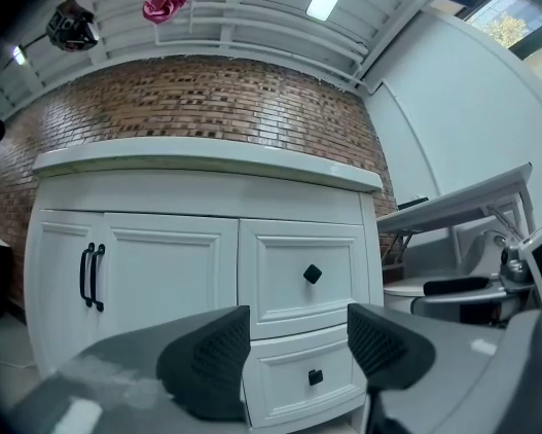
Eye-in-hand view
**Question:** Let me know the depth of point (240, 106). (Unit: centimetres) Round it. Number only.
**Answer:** 89

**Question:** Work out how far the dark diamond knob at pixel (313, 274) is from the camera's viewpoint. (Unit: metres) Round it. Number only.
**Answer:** 0.26

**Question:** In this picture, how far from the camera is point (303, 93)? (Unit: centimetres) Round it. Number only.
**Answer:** 104

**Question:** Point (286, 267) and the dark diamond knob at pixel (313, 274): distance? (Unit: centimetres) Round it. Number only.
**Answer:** 5

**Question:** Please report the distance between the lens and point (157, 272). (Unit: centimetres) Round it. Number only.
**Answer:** 23

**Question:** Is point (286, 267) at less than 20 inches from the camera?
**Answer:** Yes

